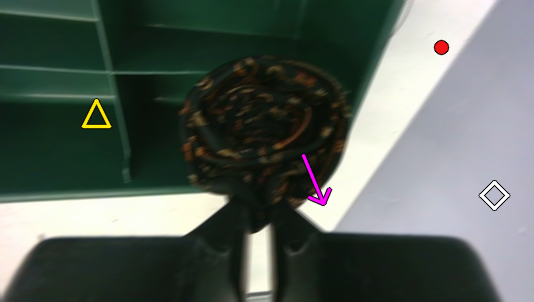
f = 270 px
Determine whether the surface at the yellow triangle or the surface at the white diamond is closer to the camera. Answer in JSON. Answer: {"estimate": "surface at the yellow triangle"}
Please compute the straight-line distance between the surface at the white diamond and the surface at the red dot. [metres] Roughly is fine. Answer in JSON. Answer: {"estimate_m": 0.14}
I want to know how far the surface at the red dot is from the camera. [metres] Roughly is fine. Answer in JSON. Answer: {"estimate_m": 0.23}
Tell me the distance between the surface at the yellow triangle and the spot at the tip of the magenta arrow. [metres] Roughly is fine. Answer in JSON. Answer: {"estimate_m": 0.26}
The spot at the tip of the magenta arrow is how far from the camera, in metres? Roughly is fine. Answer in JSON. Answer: {"estimate_m": 0.34}
